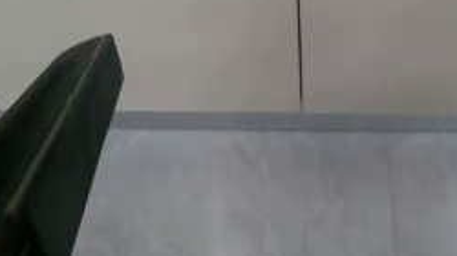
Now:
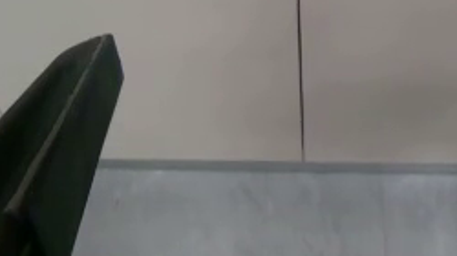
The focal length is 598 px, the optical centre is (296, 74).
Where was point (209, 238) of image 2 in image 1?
[197, 200]
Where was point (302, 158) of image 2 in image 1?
[300, 109]
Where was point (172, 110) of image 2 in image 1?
[153, 49]
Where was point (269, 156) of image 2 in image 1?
[263, 106]
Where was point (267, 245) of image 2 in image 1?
[262, 208]
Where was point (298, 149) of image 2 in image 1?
[295, 97]
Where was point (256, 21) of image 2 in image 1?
out of view
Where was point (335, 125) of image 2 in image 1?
[336, 67]
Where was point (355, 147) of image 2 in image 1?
[358, 94]
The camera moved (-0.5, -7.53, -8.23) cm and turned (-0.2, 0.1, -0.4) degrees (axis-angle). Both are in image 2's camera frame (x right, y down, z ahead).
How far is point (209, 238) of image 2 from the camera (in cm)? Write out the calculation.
In image 1: (197, 200)
Lens distortion: small
Corrected for the turn = (197, 200) rotated by (0.2, -0.1, 0.4) degrees = (195, 197)
Shift in y = 197 - 238 = -41 px
Pixels from centre = 197 - 74 = 123 px
Depth = (focal length · move down - pixels from centre · move ahead) / shift = (598 · (-7.53) - 123 · (-8.23)) / (-41) = (-4502.94 - (-1012.29)) / (-41) = -3490.65 / (-41) = 85.1 cm
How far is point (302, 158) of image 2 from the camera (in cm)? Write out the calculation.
In image 1: (300, 109)
Lens distortion: small
Corrected for the turn = (300, 109) rotated by (0.2, -0.1, 0.4) degrees = (299, 107)
Shift in y = 107 - 158 = -51 px
Pixels from centre = 107 - 74 = 33 px
Depth = (focal length · move down - pixels from centre · move ahead) / shift = (598 · (-7.53) - 33 · (-8.23)) / (-51) = (-4502.94 - (-271.59)) / (-51) = -4231.35 / (-51) = 83.0 cm
